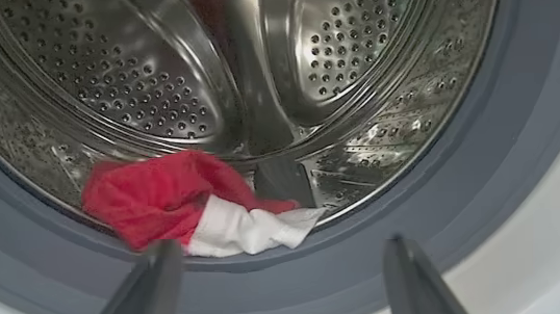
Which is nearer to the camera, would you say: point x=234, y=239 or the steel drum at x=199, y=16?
Point x=234, y=239
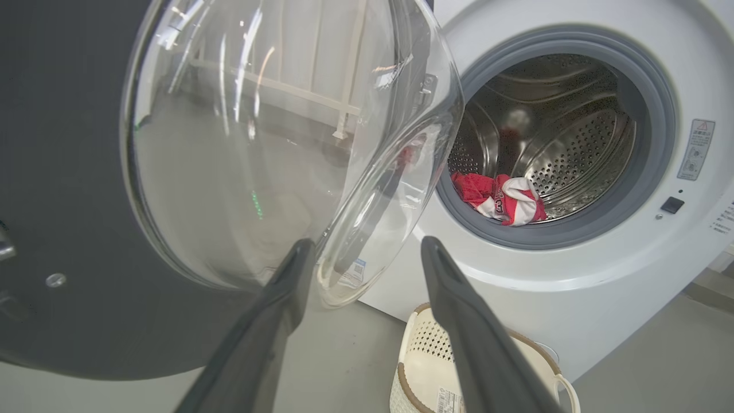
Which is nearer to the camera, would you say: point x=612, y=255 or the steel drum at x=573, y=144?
Point x=612, y=255
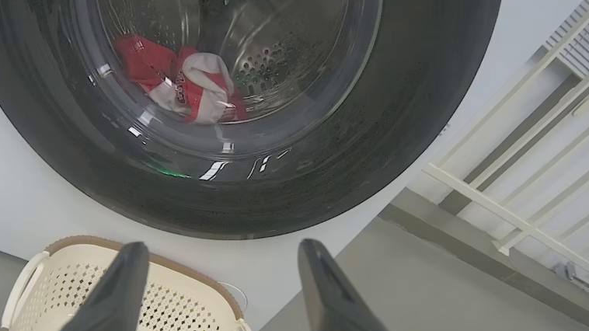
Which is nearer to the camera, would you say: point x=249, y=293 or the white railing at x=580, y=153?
Point x=249, y=293
